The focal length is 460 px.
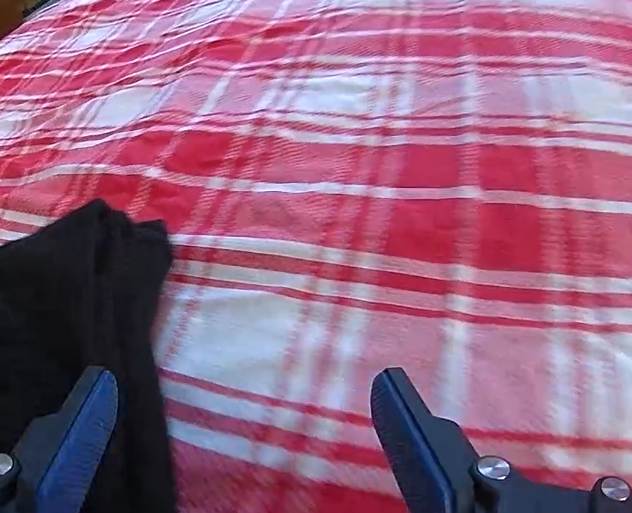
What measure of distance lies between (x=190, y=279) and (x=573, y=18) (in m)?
0.34

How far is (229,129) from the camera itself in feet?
0.83

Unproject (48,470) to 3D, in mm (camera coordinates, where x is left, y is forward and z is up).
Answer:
(46, 64, -39)

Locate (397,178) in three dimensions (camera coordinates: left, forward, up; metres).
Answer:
(-0.038, 0.206, 0.035)

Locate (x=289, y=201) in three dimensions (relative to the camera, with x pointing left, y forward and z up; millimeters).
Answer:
(12, 208, 25)

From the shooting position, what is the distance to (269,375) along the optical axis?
0.16 meters

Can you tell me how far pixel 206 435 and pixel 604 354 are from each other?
142 millimetres

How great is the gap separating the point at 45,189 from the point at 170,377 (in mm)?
173

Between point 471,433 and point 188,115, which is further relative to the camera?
point 188,115

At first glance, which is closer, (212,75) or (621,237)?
(621,237)

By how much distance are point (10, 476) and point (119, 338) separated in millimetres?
75

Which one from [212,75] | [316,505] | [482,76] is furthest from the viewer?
[212,75]

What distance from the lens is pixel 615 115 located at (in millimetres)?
206

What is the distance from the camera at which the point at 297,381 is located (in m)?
0.15

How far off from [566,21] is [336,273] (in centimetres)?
28.3

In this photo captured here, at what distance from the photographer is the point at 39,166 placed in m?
0.27

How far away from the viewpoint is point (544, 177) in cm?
18.9

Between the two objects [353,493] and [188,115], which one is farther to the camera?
[188,115]

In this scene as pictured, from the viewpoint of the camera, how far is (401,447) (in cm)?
9.3

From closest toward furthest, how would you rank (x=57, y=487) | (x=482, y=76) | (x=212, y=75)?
(x=57, y=487), (x=482, y=76), (x=212, y=75)

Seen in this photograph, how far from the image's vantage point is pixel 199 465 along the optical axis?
0.454 feet

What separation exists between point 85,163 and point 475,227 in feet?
0.75

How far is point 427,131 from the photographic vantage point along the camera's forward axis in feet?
0.73
